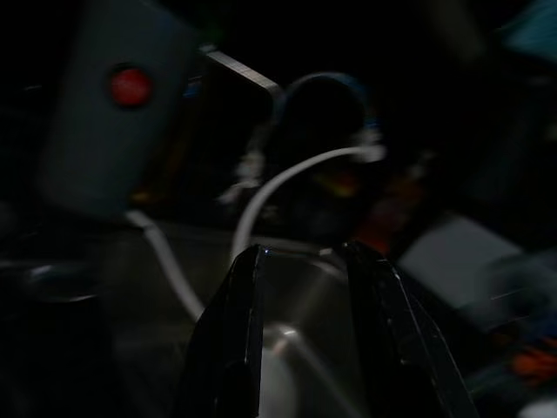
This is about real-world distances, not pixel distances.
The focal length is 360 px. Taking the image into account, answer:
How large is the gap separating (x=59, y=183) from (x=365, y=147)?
44.4cm

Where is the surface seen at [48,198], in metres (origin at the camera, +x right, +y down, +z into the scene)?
(-0.257, -0.009, 0.390)

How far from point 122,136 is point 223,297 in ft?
1.145

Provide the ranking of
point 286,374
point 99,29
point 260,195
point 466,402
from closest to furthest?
point 466,402 < point 99,29 < point 260,195 < point 286,374

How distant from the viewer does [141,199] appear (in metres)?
0.507

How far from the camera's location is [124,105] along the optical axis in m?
0.362

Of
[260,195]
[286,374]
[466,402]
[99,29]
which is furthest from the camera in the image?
[286,374]

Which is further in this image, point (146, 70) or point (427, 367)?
point (146, 70)

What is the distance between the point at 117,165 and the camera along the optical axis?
396 mm

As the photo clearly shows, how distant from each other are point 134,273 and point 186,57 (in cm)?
29.2

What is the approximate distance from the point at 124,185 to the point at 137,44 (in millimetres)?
164

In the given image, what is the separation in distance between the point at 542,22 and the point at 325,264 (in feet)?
1.677

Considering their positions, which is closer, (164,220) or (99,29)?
(99,29)

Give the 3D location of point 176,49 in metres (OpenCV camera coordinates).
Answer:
(-0.107, -0.160, 0.360)

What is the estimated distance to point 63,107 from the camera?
375 mm

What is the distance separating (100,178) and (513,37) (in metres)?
0.478

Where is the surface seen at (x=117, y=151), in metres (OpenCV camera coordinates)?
(-0.178, -0.059, 0.384)

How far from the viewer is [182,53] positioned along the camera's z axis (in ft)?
1.209

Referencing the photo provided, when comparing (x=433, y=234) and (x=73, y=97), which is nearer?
(x=73, y=97)

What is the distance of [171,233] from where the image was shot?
51.3 cm

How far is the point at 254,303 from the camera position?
3.11 inches

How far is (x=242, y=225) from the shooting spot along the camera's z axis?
454 mm

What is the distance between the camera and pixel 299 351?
2.318ft
